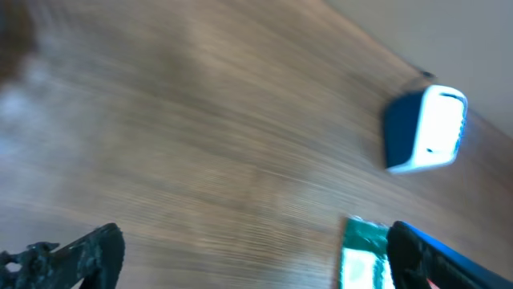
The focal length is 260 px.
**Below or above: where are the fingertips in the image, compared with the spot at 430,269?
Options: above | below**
above

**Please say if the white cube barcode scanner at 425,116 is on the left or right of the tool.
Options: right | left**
right

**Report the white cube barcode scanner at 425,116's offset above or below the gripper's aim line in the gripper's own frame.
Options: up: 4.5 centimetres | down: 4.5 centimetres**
down: 4.5 centimetres

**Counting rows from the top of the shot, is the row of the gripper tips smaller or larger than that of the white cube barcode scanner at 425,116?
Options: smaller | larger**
larger

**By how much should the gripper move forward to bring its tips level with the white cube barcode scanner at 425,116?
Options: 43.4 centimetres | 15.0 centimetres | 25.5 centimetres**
25.5 centimetres

